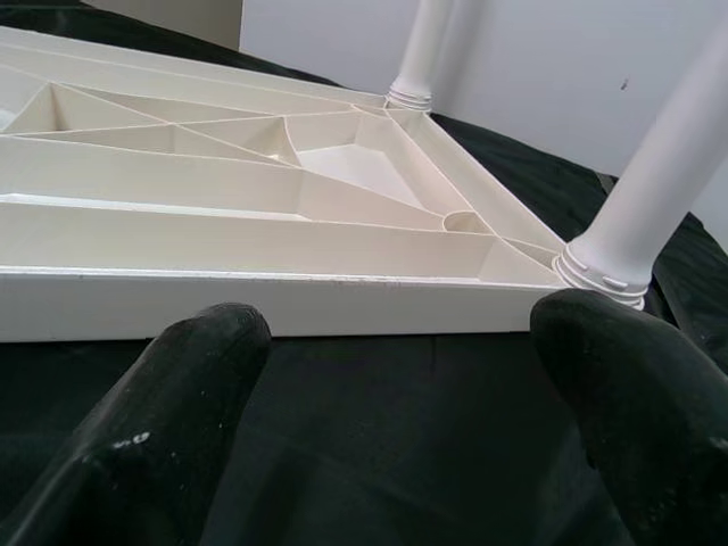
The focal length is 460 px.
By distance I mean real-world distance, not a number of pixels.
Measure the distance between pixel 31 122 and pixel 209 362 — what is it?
0.27 meters

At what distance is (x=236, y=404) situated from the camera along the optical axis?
0.08 m

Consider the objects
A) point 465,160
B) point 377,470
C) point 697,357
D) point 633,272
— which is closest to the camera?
point 697,357

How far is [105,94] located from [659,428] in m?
0.34

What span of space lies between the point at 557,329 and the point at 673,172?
7.14 inches

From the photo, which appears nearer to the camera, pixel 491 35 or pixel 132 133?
pixel 132 133

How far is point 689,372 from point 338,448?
136 millimetres

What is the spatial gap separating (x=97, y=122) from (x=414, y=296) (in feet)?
0.75

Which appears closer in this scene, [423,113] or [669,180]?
[669,180]

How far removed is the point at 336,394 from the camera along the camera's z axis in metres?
0.20

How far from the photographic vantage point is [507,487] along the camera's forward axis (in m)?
0.18

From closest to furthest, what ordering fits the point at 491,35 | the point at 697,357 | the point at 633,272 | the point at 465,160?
the point at 697,357, the point at 633,272, the point at 465,160, the point at 491,35

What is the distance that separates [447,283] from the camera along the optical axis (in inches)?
8.25

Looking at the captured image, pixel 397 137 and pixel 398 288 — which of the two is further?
pixel 397 137

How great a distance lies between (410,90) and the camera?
47.5 centimetres

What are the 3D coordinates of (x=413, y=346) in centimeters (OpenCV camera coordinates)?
(2.4, 3.9, 22.9)

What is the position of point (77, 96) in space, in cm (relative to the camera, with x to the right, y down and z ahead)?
(-17.5, -10.5, 28.1)

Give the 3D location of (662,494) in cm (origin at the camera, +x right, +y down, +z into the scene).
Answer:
(4.0, 3.1, 6.2)

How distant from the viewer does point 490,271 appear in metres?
0.27

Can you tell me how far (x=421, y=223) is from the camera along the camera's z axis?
281mm

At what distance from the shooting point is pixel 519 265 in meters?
0.27

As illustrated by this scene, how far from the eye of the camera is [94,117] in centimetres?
28.5

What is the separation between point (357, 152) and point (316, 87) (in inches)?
2.68
